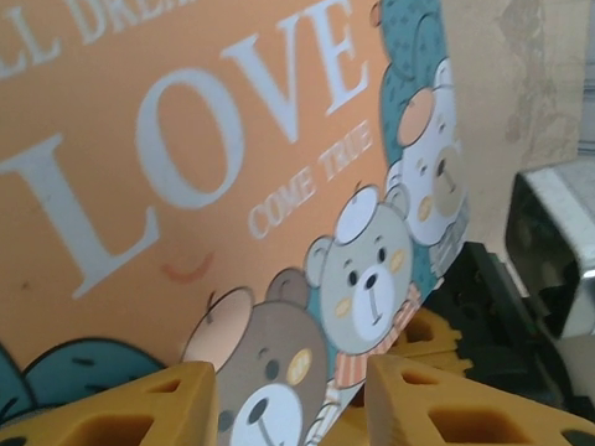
Operator: what depth is the box at x=139, y=130 at
Robot: 8.4 cm
Operator: Range to point x=241, y=283?
Robot: 10.7 cm
Operator: Guess how far point x=160, y=92 is from the lens.
Robot: 8.6 cm
Operator: How much depth separates point x=114, y=309 from point x=248, y=421?
Robot: 2.7 cm
Operator: In this image, which is closer: point x=241, y=148 or point x=475, y=358?
Robot: point x=241, y=148
